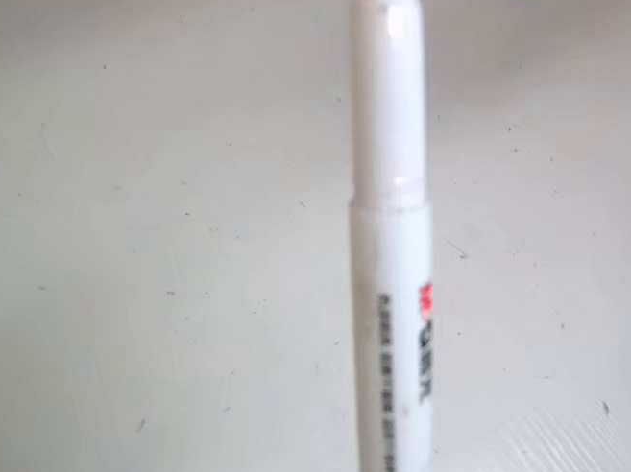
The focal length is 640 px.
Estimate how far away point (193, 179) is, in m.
0.285
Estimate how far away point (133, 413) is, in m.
0.236
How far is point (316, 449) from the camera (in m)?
0.260
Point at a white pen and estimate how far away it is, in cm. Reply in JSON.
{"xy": [393, 236], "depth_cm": 8.3}
